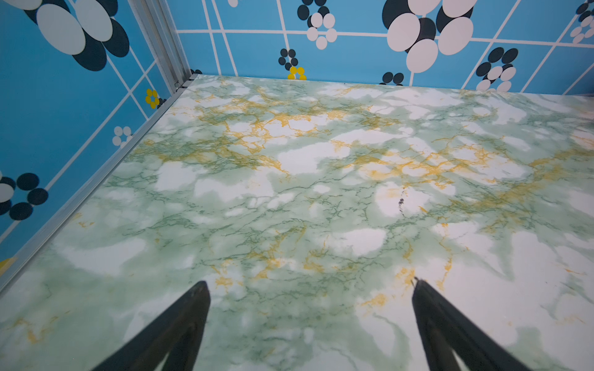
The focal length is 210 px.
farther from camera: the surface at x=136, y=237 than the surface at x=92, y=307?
Yes.
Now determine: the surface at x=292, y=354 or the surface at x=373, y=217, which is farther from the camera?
surface at x=373, y=217
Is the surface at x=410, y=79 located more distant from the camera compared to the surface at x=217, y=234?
Yes.
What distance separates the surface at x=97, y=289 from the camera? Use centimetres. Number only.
15.7
